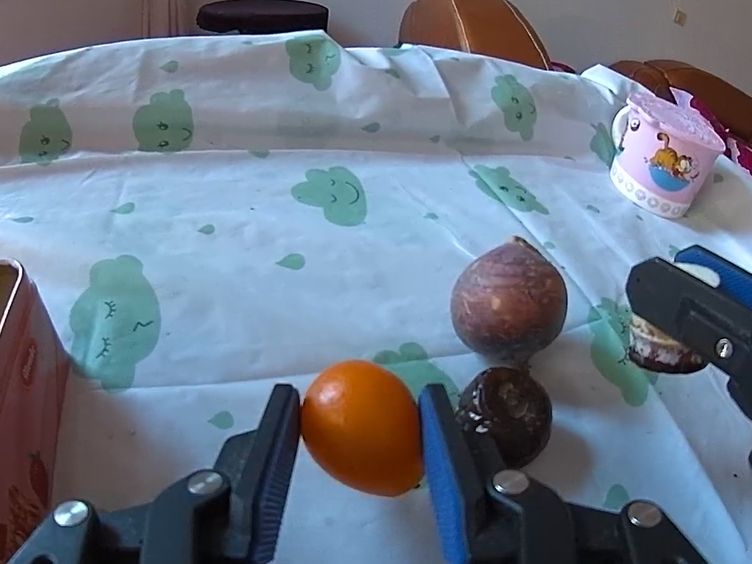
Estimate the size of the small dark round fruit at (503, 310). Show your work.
Actual span ≈ 4.7 cm
Edge pixels: (468, 346), (551, 263)
Apparent span = √((551 − 468)² + (346 − 263)²) = 117 px
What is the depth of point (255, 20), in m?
1.621
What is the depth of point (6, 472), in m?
0.089
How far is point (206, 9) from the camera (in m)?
1.628
